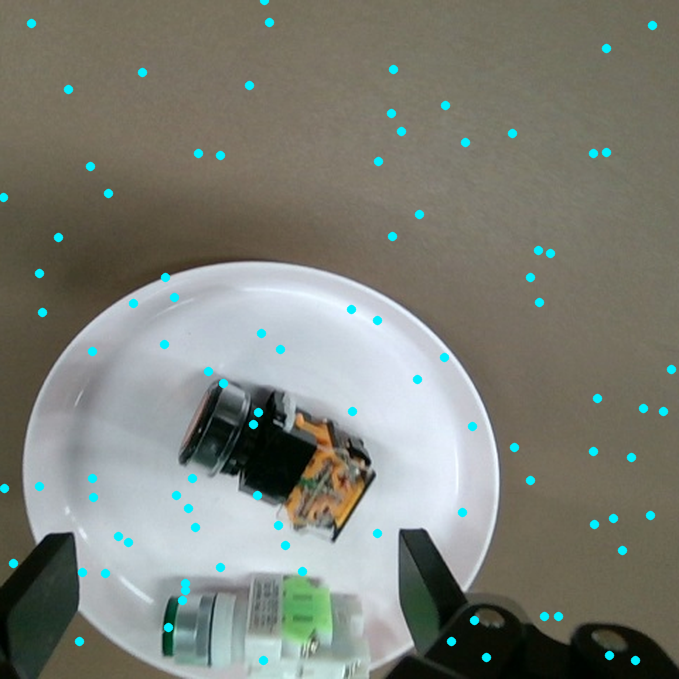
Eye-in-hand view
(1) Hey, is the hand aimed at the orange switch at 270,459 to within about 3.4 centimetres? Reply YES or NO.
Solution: YES
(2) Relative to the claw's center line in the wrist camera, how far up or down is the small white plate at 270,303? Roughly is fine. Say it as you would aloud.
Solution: Up by seven centimetres
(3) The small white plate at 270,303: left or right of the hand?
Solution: Right
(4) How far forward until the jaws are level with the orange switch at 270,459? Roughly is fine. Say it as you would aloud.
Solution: Three centimetres
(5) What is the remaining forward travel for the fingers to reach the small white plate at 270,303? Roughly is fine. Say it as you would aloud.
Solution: Five centimetres
